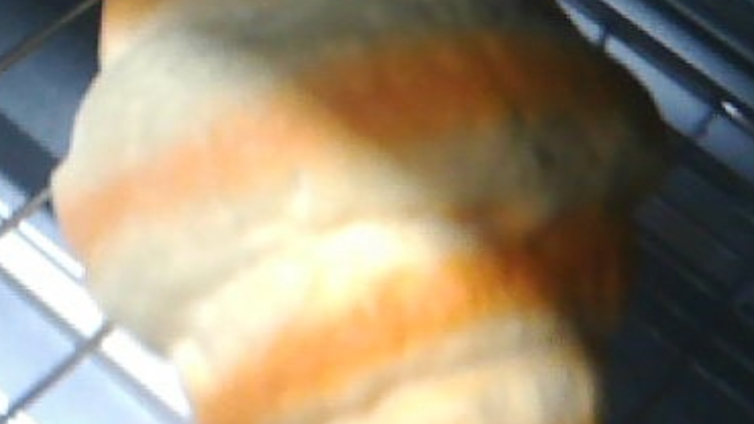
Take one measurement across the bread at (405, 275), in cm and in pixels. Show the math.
Actual size ~ 8.3 cm
Edge pixels: (51, 182), (607, 329)
Size in the image = sqrt((607 - 51)**2 + (329 - 182)**2) = 575 px
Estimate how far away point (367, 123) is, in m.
0.13
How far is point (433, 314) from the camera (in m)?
0.13
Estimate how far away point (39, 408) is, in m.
0.18
